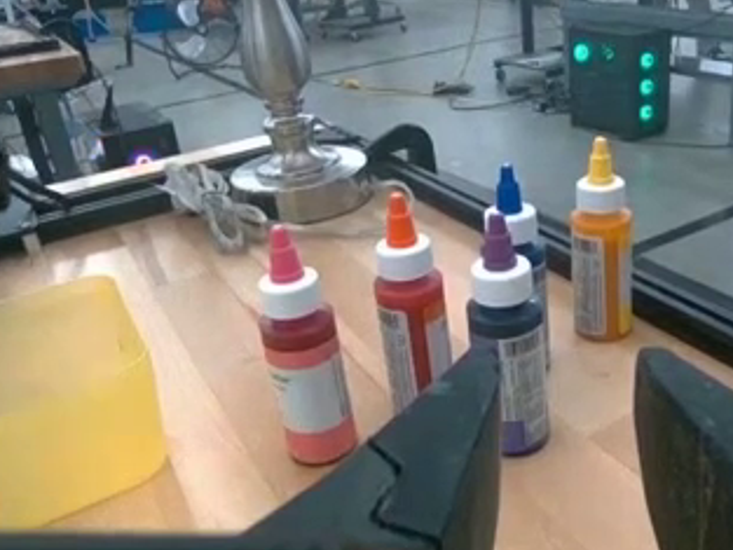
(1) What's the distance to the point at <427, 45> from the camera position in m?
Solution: 5.247
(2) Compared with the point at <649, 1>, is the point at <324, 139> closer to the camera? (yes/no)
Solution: Yes.
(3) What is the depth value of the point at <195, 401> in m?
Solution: 0.457
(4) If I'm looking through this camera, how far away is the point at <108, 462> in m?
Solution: 0.388
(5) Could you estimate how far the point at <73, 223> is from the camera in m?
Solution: 0.740
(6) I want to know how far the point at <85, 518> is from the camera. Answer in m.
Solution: 0.384
